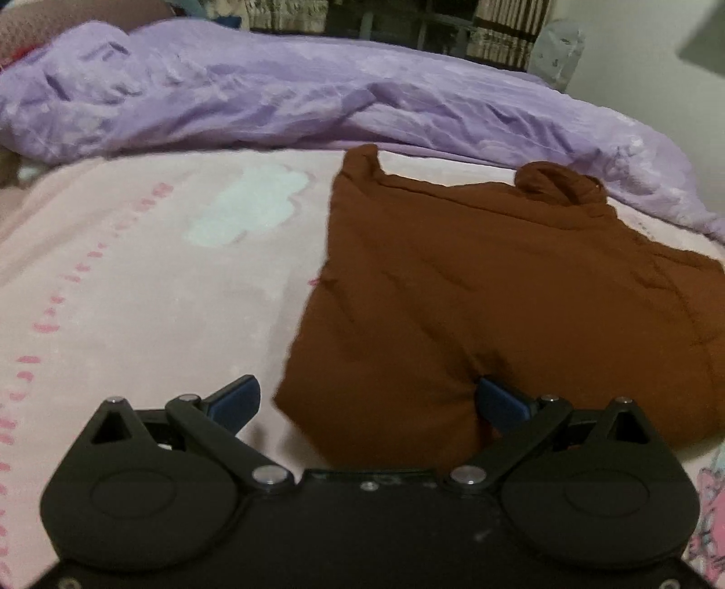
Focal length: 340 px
Between the pink bed sheet located at (x=136, y=295) and the crumpled purple duvet located at (x=317, y=100), how far is it? Tell me briefly.
=> It's about 0.333 m.
Which one is more distant from the lens: point (x=577, y=484) or the crumpled purple duvet located at (x=317, y=100)? Tell me briefly.
=> The crumpled purple duvet located at (x=317, y=100) lies farther out.
The pink bed sheet located at (x=136, y=295) or point (x=366, y=8), farther from camera? Tell me briefly.
=> Looks like point (x=366, y=8).
